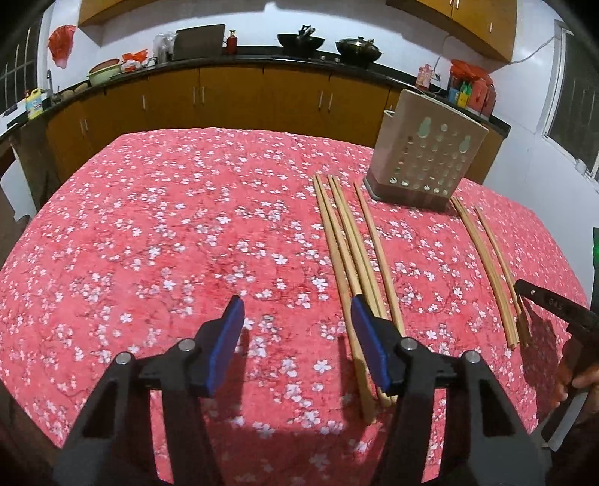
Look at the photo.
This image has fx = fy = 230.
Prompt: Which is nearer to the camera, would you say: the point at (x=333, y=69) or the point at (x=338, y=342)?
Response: point at (x=338, y=342)

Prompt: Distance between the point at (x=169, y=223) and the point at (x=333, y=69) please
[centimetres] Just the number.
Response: 129.3

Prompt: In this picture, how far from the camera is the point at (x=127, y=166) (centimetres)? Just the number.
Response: 26.5

